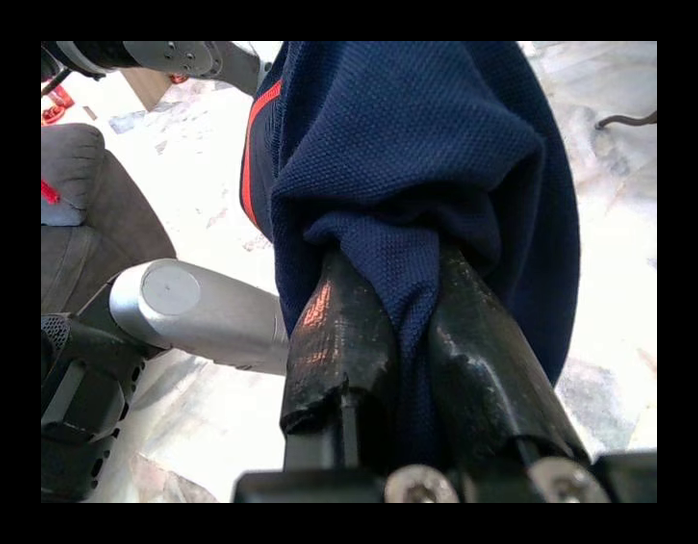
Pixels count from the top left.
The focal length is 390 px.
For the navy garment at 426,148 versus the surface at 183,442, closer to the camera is the navy garment at 426,148.
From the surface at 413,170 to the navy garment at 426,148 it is 0.4 centimetres.
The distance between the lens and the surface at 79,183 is 89.3 centimetres.
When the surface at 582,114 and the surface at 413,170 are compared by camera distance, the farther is the surface at 582,114.
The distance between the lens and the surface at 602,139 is 105.8 centimetres.
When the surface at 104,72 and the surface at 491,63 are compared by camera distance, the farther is the surface at 104,72.
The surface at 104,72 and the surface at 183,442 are 86.9 centimetres apart.
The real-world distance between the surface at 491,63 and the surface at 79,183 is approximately 105.8 centimetres.
